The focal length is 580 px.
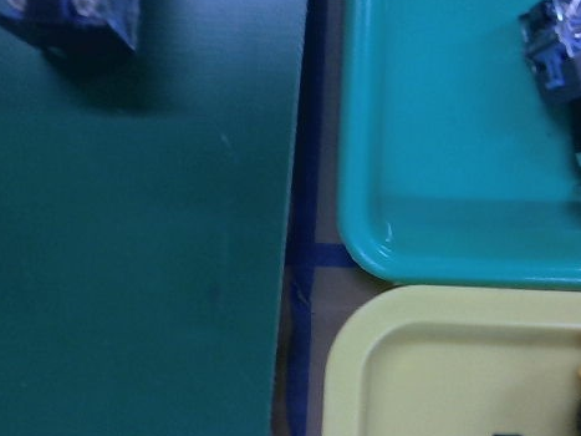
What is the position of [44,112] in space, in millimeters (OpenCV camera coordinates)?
(-72, -31, 168)

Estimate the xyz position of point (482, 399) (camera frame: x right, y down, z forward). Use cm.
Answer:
(8.5, 8.0, 25.6)

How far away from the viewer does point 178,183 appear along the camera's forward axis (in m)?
0.172

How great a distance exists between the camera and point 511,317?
22.7 centimetres

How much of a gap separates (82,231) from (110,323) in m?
0.029

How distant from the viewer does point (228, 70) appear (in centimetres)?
17.2

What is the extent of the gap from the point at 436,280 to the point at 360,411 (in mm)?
59

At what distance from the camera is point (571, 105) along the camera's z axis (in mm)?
236

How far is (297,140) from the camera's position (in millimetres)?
242

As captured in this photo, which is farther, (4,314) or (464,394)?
(464,394)

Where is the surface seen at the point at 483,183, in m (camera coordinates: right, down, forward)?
(0.082, -0.014, 0.249)

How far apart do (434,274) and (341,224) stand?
0.136ft

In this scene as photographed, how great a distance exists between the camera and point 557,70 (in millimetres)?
230

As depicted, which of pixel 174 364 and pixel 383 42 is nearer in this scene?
pixel 174 364

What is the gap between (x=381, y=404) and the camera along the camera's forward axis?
253 millimetres

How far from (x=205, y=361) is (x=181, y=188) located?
0.176 feet

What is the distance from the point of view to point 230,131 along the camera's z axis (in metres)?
0.173

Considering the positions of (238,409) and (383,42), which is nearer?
(238,409)

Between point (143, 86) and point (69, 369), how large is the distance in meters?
0.088

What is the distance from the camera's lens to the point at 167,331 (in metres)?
0.175

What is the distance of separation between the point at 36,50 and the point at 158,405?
0.366ft
